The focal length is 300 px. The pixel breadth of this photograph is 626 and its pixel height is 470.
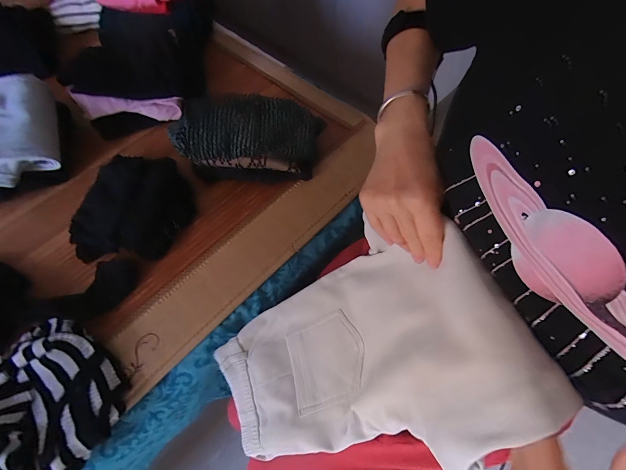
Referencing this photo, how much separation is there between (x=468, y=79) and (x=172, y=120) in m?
0.69

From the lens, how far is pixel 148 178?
24.10 inches

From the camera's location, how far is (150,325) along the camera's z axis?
1.700 ft

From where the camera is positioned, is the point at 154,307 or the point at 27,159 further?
the point at 27,159

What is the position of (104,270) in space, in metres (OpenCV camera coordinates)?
(-0.391, 0.067, 0.556)

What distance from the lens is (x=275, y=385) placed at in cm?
43.7

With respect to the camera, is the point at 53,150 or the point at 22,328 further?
the point at 53,150

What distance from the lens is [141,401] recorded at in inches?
18.78

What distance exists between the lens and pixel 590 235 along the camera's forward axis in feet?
0.56

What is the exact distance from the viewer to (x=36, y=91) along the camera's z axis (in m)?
0.64

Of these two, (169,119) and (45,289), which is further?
(169,119)

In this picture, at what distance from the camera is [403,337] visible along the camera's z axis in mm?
315

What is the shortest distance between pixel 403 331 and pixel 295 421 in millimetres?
211

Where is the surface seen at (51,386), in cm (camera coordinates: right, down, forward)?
(-39.4, 22.9, 44.7)

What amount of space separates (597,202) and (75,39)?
50.88 inches

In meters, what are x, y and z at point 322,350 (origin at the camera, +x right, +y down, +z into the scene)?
(0.013, 0.168, 0.434)

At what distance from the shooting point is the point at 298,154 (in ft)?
1.99

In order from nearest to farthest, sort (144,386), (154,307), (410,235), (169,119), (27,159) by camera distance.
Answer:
(410,235) → (144,386) → (154,307) → (27,159) → (169,119)

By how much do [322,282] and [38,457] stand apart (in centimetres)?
46.6

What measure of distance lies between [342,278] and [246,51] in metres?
0.74

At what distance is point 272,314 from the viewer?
48.6cm

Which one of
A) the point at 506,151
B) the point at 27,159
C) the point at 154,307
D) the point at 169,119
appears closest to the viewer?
the point at 506,151

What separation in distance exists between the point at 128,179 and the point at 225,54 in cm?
46.8
